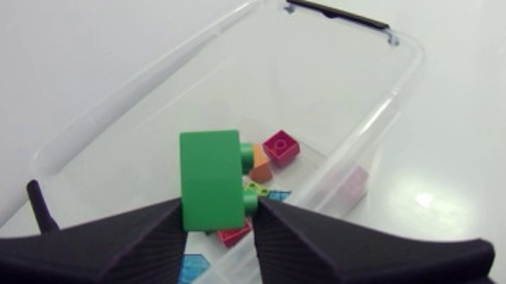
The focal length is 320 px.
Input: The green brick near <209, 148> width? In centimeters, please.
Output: about 1.8 centimeters
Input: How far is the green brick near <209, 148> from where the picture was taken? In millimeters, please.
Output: about 101 millimeters
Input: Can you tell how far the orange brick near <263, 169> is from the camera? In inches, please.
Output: about 13.8 inches
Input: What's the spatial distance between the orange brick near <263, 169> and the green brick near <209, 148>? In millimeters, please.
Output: about 260 millimeters
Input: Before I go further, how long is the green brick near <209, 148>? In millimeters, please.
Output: about 30 millimeters
